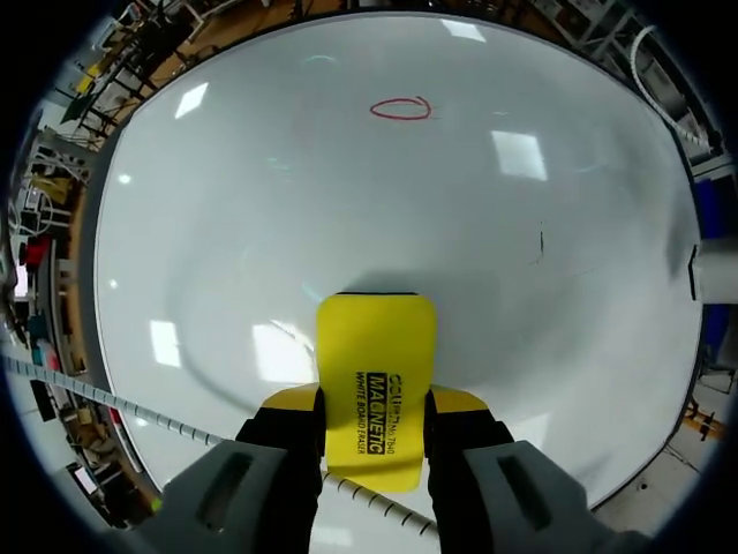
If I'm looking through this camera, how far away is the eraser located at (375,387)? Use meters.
0.091 m
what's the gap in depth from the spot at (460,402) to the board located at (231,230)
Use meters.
0.048 m
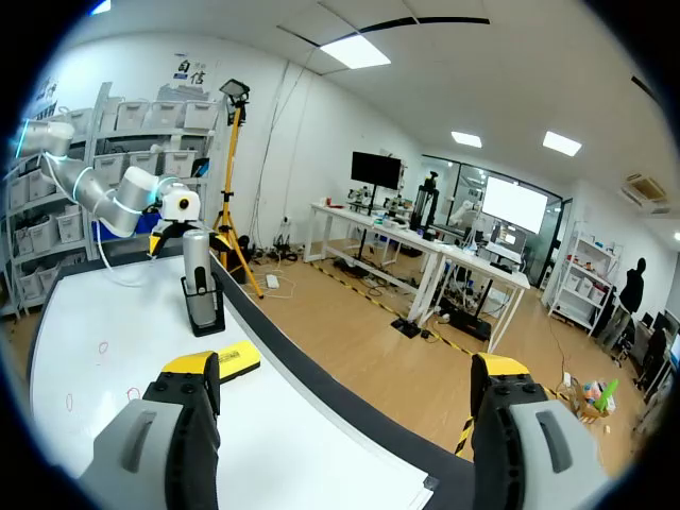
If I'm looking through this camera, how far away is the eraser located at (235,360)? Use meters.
0.301 m
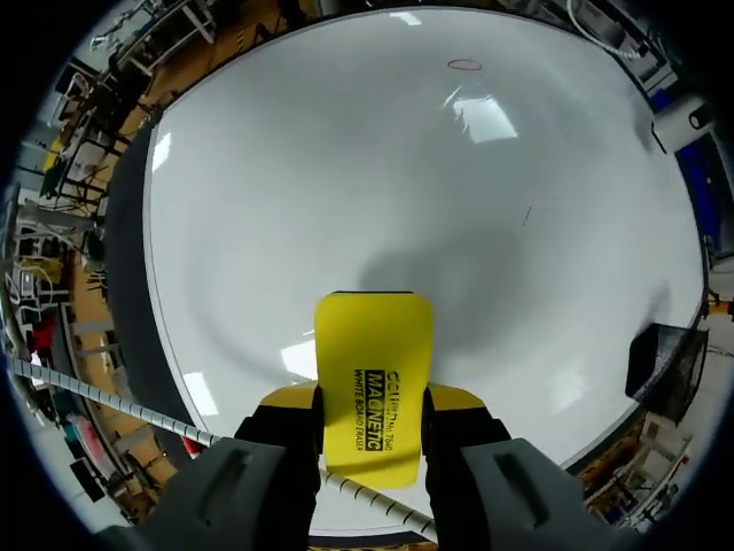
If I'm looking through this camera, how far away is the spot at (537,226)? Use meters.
0.147 m
